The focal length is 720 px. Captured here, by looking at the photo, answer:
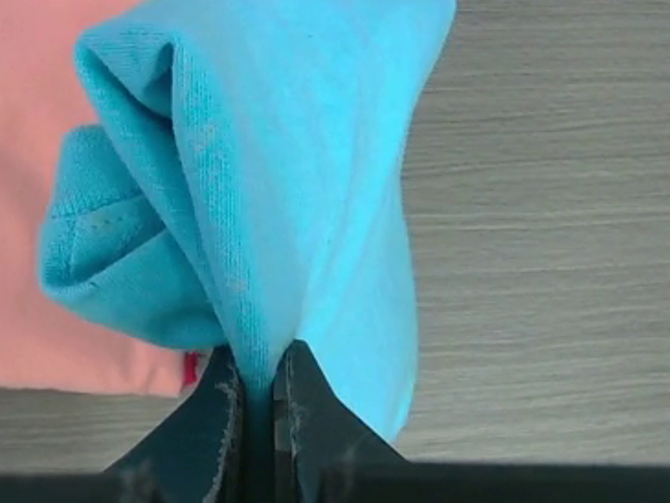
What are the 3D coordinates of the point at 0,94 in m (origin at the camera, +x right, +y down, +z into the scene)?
(-0.138, -0.065, 0.287)

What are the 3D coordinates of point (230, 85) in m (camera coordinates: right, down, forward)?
(-0.019, -0.031, 0.132)

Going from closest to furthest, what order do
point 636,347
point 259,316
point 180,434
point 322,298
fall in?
point 180,434 → point 259,316 → point 322,298 → point 636,347

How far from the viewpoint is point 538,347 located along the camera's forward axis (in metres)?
0.400

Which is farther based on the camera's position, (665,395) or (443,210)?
(665,395)

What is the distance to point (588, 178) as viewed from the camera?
0.399m

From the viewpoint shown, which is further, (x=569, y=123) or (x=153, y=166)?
(x=569, y=123)

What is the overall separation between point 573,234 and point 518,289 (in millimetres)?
43

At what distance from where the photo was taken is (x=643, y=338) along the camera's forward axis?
0.412 meters

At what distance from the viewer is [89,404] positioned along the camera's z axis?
0.355 meters

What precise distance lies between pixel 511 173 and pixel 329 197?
0.249 metres

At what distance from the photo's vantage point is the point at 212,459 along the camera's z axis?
80mm

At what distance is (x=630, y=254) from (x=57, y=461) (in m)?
0.324

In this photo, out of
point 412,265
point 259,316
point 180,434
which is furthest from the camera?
point 412,265

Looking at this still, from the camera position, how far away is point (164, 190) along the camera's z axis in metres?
0.131

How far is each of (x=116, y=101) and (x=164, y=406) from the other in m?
0.260

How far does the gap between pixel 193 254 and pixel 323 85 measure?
5.6cm

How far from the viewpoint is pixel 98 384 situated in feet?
0.994

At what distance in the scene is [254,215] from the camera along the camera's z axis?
13.2cm

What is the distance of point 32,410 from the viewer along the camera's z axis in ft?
1.145

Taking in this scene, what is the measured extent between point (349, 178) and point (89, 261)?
0.063 meters

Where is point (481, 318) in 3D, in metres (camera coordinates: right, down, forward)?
(0.078, 0.036, 0.393)

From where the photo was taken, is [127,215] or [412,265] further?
[412,265]
